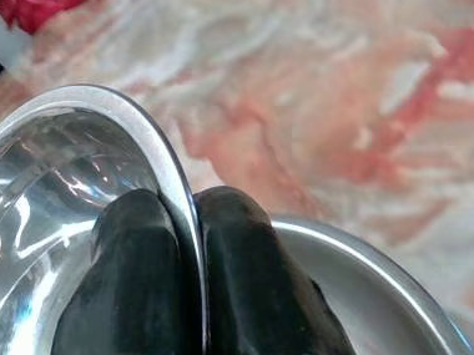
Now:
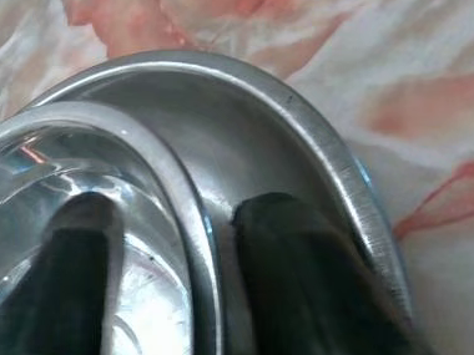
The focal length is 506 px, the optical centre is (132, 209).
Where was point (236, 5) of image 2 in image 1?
[348, 171]
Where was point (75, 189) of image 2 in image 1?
hidden
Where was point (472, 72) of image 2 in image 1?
out of view
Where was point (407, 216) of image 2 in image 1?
out of view
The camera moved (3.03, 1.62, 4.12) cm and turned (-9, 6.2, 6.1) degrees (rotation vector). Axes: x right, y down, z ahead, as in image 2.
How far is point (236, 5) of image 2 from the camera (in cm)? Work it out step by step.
In image 1: (348, 171)
Lens distortion: small
With the camera's turn undone = (348, 171) rotated by (9, -6.2, -6.1) degrees = (281, 73)
Parallax in y = 73 - 5 = 68 px
Pixels from centre = 73 - 209 = -136 px
Depth = (focal length * move down - pixels from centre * move ahead) / parallax = (506 * 1.62 - (-136) * 4.12) / 68 = (819.72 - (-560.32)) / 68 = 1380.04 / 68 = 20.3 cm
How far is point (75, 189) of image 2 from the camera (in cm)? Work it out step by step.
In image 1: hidden, so can't triangulate
Depth by eye ~ 16.0 cm
